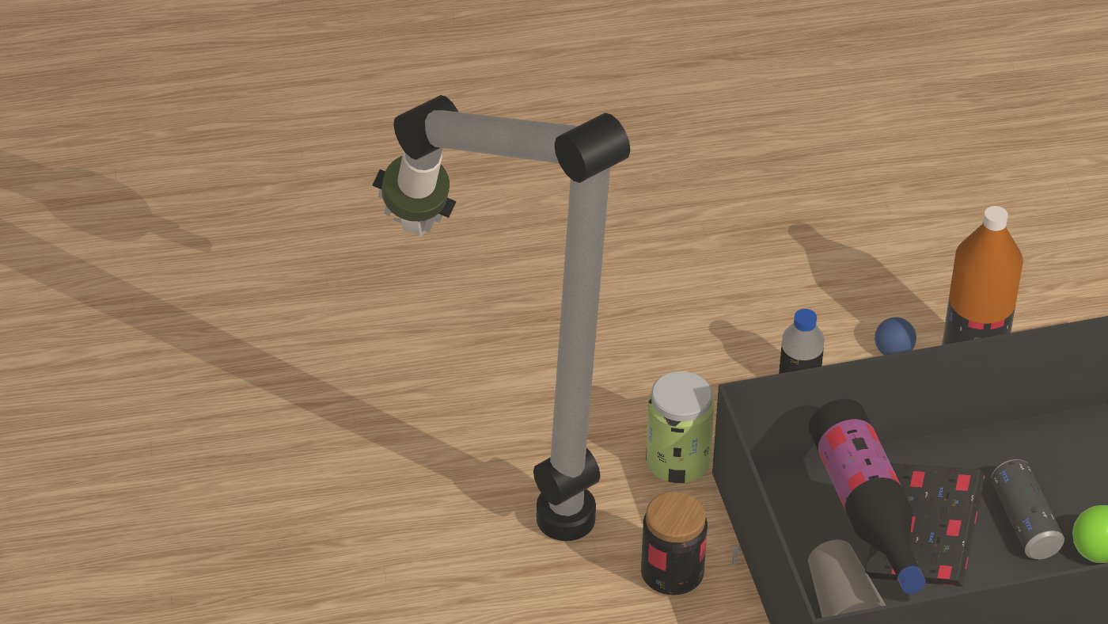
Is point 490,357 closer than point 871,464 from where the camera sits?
No

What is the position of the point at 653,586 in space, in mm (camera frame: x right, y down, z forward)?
(126, 348, 3703)

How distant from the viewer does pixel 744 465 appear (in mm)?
3671

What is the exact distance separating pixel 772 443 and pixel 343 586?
0.593 m

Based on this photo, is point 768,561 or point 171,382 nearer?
point 768,561

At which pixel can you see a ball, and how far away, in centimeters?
[895, 336], 396.8 centimeters

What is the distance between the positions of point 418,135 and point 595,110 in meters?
0.875

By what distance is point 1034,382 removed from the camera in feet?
12.728

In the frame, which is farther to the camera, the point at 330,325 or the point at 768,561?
the point at 330,325

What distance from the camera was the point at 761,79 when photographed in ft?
14.495

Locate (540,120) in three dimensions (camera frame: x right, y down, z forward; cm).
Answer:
(-1.9, -28.4, 434.7)

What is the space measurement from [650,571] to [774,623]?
16.9 cm

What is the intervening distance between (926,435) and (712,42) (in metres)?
0.855

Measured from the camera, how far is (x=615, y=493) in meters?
3.829

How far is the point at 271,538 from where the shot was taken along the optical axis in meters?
3.768

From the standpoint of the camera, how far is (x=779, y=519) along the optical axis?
12.453ft

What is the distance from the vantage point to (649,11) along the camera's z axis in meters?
4.530

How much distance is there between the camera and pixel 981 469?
3.861 meters
